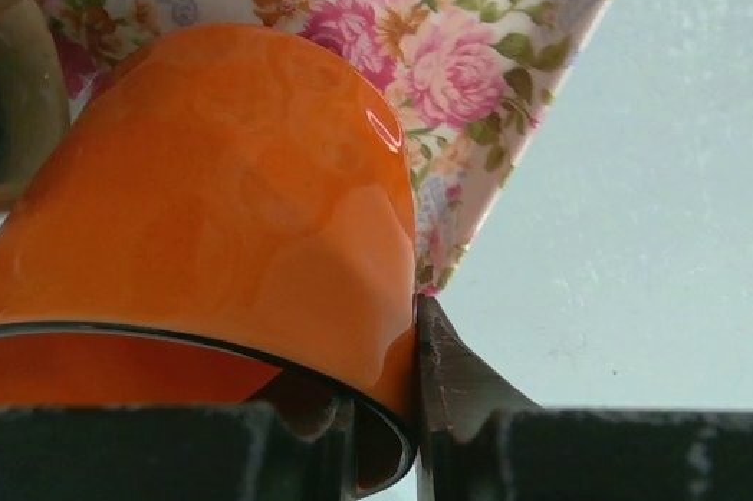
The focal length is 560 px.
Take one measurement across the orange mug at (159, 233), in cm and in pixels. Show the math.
Actual size ≈ 7.1 cm
Edge pixels: (14, 208), (412, 277)
Size in the image = √((412 − 14)² + (277 − 208)²) = 404 px
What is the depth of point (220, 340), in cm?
7.9
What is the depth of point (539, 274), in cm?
21.9
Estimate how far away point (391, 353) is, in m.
0.099
